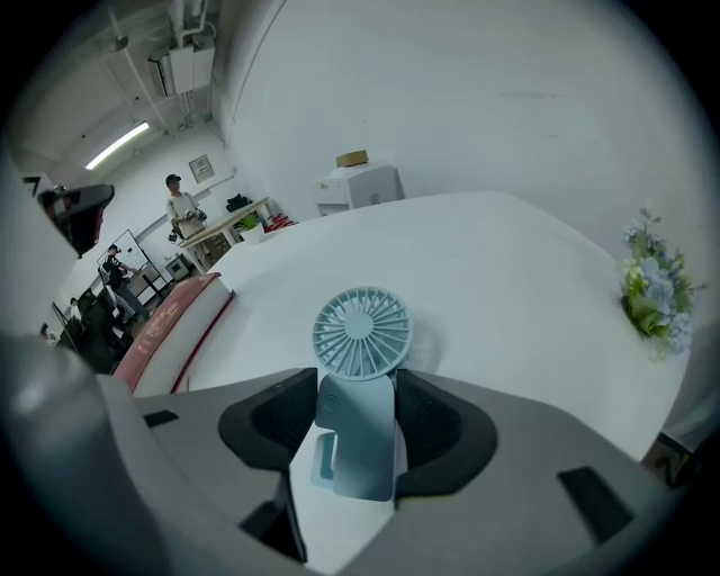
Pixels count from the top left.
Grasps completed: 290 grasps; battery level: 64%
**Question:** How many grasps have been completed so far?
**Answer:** 290 grasps

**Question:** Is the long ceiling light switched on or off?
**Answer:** It's on

**Question:** Range to the fan @ (x=360, y=332)?
**Answer:** 4 inches

**Question:** Which is more close to camera, the point at (x=372, y=339) or the point at (x=459, y=280)?
**Answer:** The point at (x=372, y=339)

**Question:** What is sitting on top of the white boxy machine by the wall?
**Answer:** A small brown box is sitting on top of it.

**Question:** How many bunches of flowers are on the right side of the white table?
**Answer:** One

